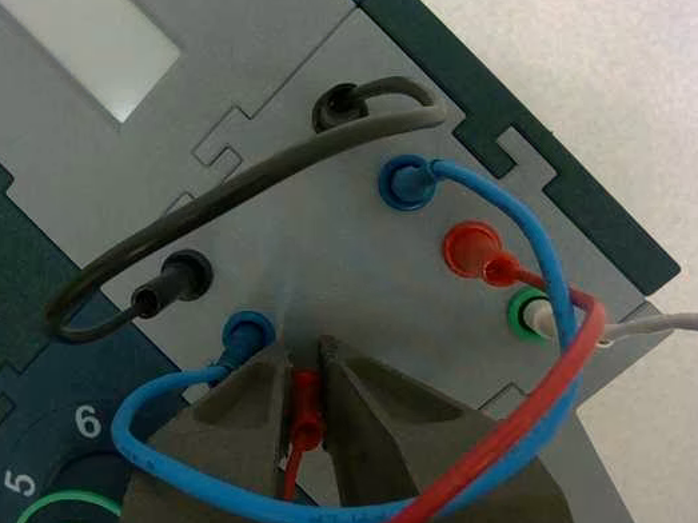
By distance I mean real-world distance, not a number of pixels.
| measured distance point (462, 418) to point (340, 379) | 1.1 in |
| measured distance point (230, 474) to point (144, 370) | 4.3 in |
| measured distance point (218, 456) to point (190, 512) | 0.3 in |
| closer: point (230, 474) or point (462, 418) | point (230, 474) |
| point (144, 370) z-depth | 6.7 in |
